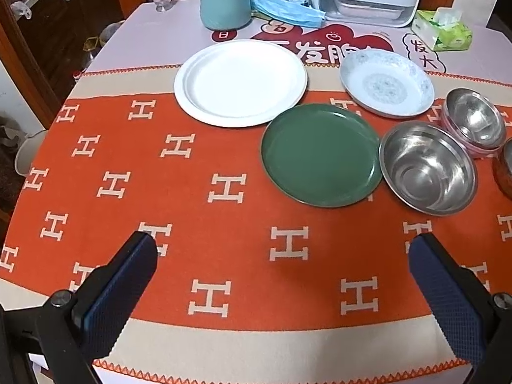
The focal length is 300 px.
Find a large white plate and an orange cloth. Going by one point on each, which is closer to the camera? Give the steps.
Large white plate: pixel (240, 83), depth ≈ 52.3 cm
Orange cloth: pixel (183, 190), depth ≈ 39.6 cm
Comparison: 39.6 < 52.3
Closer: orange cloth
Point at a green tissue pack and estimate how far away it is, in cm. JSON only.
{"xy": [444, 30], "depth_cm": 58.6}
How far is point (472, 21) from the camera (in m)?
0.750
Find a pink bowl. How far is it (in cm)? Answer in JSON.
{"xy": [474, 121], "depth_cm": 43.3}
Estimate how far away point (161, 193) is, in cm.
39.2
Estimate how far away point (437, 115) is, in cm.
49.4
